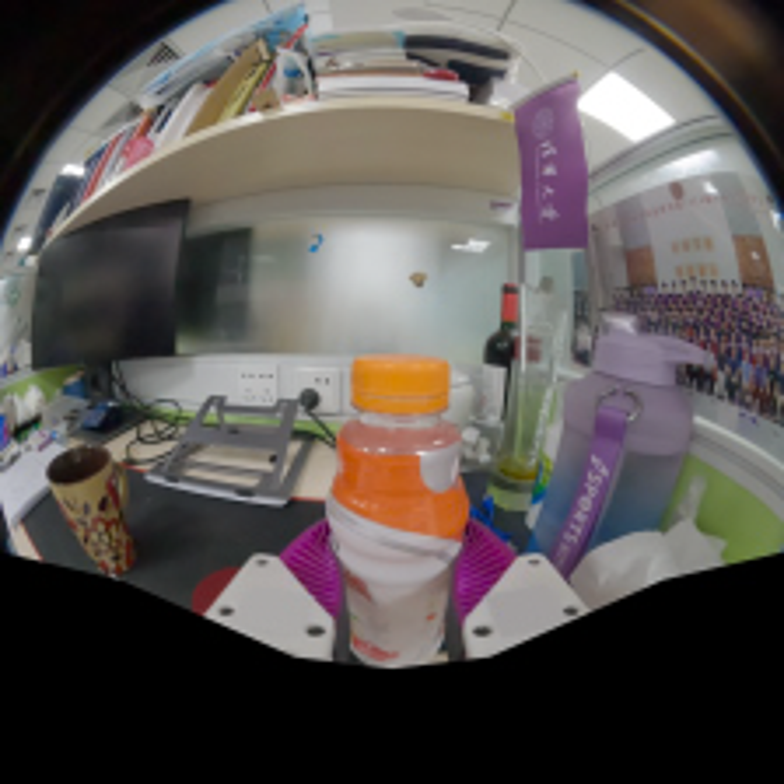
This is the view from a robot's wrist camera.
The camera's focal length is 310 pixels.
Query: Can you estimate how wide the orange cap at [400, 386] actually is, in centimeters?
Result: 1.7 centimeters
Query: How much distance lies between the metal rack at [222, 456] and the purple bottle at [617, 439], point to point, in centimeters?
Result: 50.0 centimeters
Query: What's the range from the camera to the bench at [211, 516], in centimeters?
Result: 27.6 centimeters
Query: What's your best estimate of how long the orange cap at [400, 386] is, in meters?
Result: 0.032 meters
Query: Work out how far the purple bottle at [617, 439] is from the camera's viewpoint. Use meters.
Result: 0.128 meters
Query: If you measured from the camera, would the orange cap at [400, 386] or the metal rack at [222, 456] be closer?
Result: the orange cap
